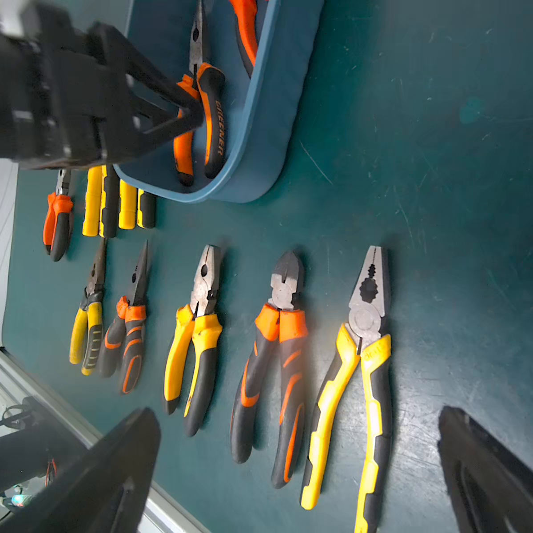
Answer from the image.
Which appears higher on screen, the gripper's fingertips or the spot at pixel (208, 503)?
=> The gripper's fingertips.
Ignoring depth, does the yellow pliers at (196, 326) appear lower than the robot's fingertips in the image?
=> No.
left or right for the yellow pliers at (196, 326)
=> Left.
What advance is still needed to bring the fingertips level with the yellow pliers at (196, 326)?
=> 149 mm.
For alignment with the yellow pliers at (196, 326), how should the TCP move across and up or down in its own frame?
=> Left by 85 mm, then down by 80 mm.
